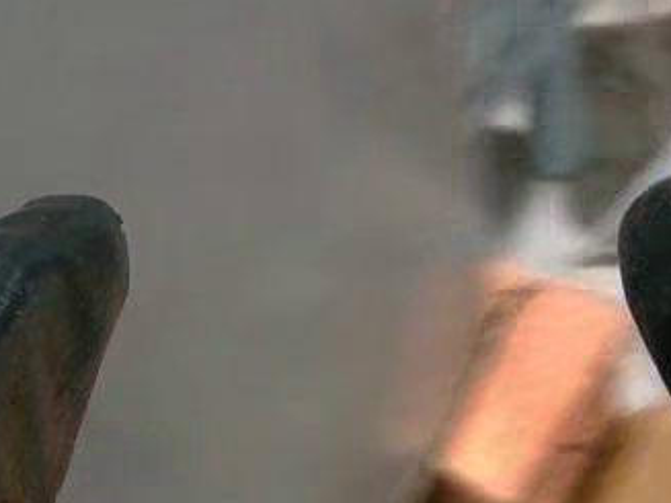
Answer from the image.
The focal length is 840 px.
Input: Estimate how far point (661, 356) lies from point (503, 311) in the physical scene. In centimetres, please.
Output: ~67 centimetres.
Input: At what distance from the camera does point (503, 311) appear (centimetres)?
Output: ~75 centimetres.
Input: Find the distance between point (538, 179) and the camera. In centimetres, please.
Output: ~106 centimetres.
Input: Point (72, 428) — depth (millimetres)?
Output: ~89 millimetres.
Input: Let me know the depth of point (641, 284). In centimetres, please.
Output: ~10 centimetres.
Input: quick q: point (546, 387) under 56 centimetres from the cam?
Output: No.
